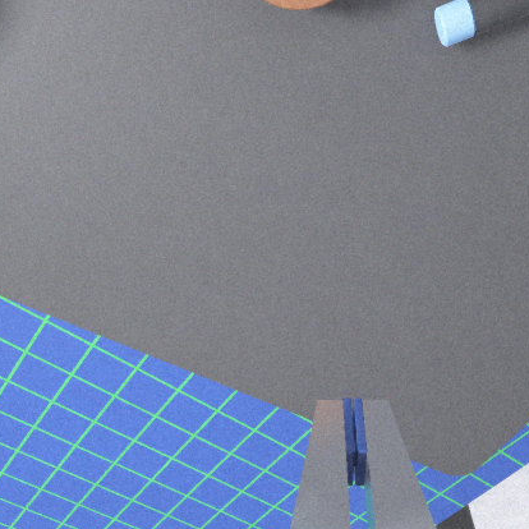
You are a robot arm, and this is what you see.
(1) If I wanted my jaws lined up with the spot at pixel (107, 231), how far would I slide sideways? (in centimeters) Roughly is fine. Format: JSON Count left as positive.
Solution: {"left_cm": 12}
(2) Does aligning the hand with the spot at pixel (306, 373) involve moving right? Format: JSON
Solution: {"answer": false}
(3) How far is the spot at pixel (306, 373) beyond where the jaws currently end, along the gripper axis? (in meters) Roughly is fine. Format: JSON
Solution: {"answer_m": 0.13}
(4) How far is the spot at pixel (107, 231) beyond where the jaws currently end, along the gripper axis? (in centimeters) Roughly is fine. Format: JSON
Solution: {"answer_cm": 14}
